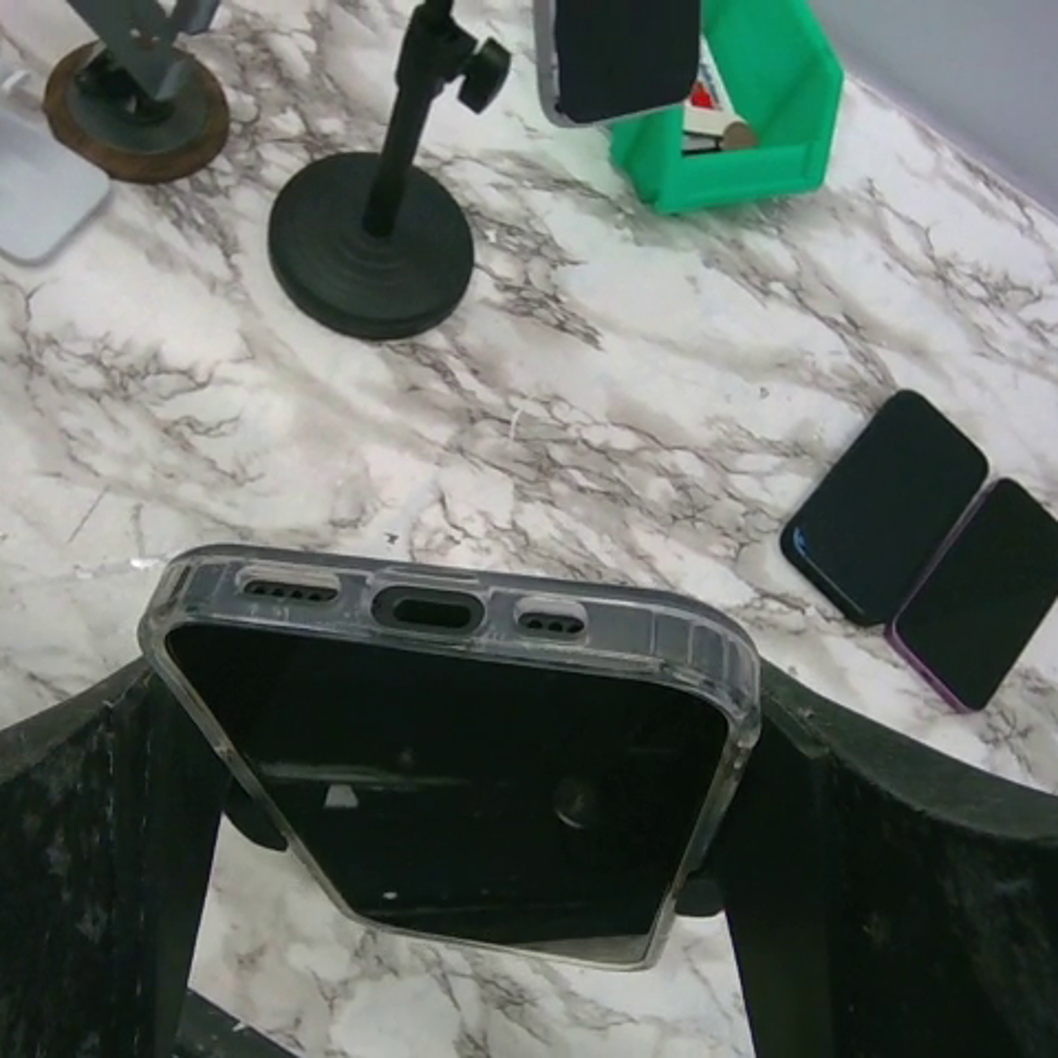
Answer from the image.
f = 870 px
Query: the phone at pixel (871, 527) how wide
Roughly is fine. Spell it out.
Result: Eight centimetres.
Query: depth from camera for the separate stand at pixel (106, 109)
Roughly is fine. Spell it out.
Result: Forty-five centimetres.
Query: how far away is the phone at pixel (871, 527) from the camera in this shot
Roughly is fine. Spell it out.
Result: Forty-nine centimetres.
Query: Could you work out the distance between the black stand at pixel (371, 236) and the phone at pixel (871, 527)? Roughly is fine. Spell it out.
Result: Thirty-two centimetres.
